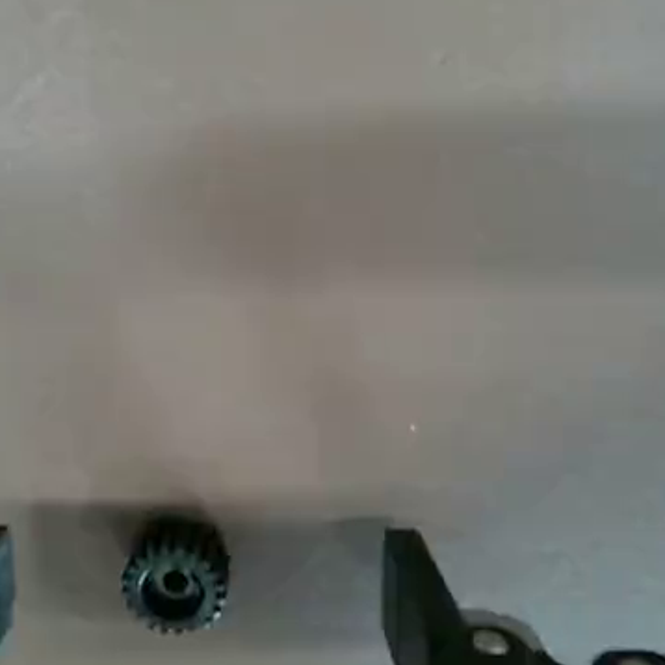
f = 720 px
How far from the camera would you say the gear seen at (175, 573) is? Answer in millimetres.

151 millimetres

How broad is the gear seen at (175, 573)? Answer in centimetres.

2.2 centimetres

